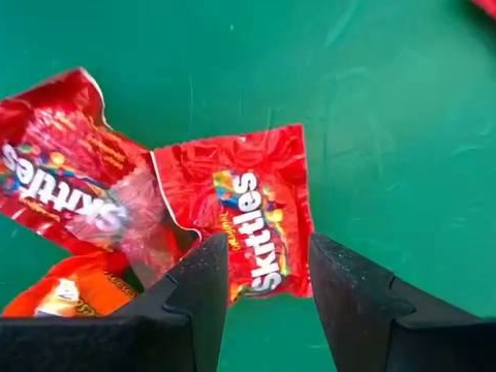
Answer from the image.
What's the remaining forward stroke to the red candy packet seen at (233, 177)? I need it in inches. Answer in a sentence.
Counting only the direction the gripper points, the red candy packet seen at (233, 177) is ahead of the jaw tips by 1.5in.
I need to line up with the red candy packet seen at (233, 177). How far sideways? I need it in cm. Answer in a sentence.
To be in line with the red candy packet seen at (233, 177), the fingertips should slide 1.3cm left.
